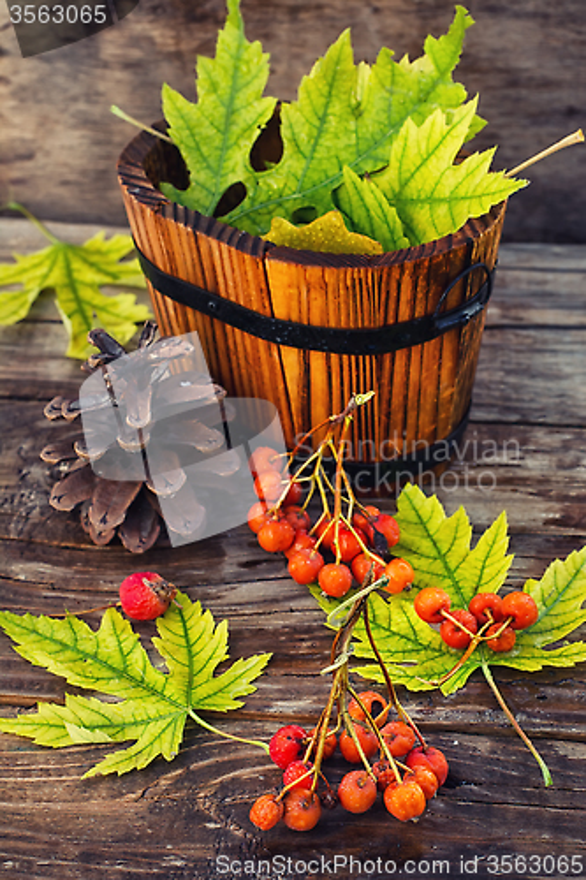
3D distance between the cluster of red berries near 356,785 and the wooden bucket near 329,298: 154 mm
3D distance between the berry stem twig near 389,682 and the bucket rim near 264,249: 150 mm
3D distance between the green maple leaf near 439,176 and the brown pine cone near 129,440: 138 mm
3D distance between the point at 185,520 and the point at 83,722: 83 mm
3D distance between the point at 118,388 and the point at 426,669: 141 mm
